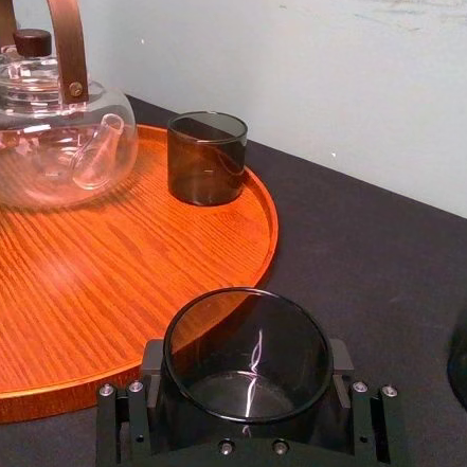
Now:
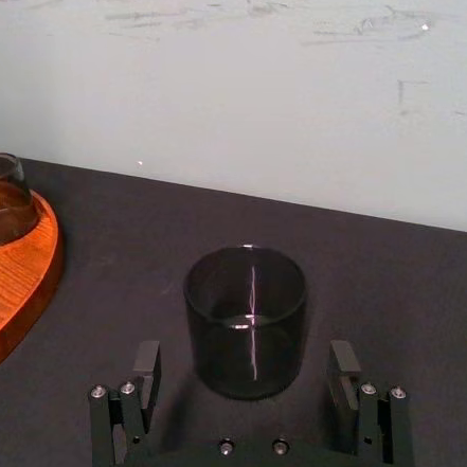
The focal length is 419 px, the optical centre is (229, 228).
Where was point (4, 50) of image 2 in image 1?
[227, 14]
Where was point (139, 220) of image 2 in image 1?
[342, 213]
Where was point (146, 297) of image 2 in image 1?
[375, 298]
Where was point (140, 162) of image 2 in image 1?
[333, 154]
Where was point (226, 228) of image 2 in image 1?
[441, 244]
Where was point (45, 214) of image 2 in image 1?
[249, 185]
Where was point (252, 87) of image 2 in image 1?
out of view
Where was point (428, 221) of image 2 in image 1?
out of view
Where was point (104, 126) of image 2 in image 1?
[308, 109]
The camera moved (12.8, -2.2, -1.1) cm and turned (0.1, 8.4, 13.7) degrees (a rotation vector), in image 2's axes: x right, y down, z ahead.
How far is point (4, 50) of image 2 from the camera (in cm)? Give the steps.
In image 1: (227, 14)
Lens distortion: small
With the camera's turn undone = (227, 14) rotated by (-0.1, -8.4, -13.7) degrees = (114, 25)
Disparity in x = 114 − 4 = 110 px
Pixels from centre = 114 − 229 = -115 px
Depth = (focal length × move right − pixels from centre × move ahead) ÷ disparity = (419 × 12.8 − (-115) × (-1.1)) ÷ 110 = (5363.2 − 126.5) ÷ 110 = 5236.7 ÷ 110 = 47.6 cm
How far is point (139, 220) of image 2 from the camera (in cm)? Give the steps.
In image 1: (342, 213)
Lens distortion: small
With the camera's turn undone = (342, 213) rotated by (-0.1, -8.4, -13.7) degrees = (272, 196)
Disparity in x = 272 − 139 = 133 px
Pixels from centre = 272 − 229 = 43 px
Depth = (focal length × move right − pixels from centre × move ahead) ÷ disparity = (419 × 12.8 − 43 × (-1.1)) ÷ 133 = (5363.2 − (-47.3)) ÷ 133 = 5410.5 ÷ 133 = 40.7 cm
